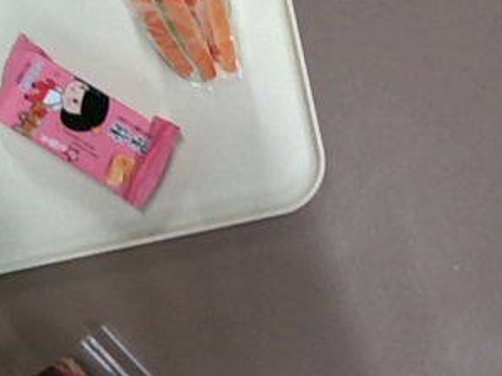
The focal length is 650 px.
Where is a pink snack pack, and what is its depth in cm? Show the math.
Location: (89, 130)
Endpoints: (3, 76), (163, 171)
Size in the image = sqrt((163 - 3)^2 + (171 - 76)^2) = 186 px
Physical size: about 11.2 cm
Distance from the camera = focal length * physical size / size in the image = 650 * 11.2 / 186 = 39.1 cm
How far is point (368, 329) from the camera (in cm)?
44.0
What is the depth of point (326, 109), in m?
0.431
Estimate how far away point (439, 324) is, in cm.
44.0
